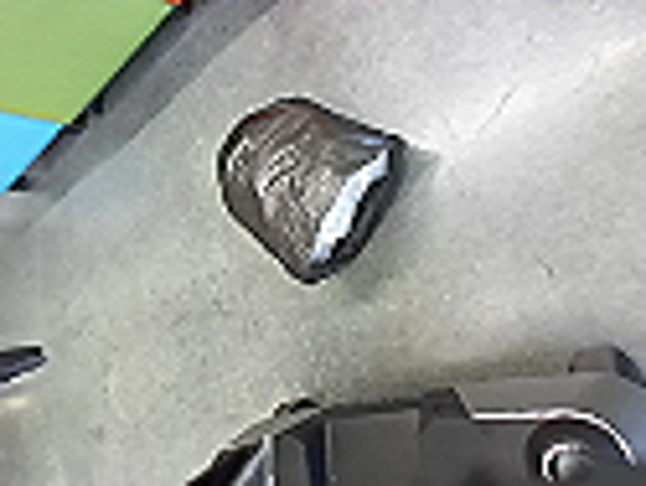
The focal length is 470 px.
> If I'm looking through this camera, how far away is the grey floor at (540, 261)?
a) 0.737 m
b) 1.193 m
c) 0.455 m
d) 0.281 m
a
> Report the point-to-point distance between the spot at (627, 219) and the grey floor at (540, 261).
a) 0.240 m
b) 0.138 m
b
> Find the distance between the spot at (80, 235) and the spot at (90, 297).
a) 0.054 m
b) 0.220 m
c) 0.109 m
b
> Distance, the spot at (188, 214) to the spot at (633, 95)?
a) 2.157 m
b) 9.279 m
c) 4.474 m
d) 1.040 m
d
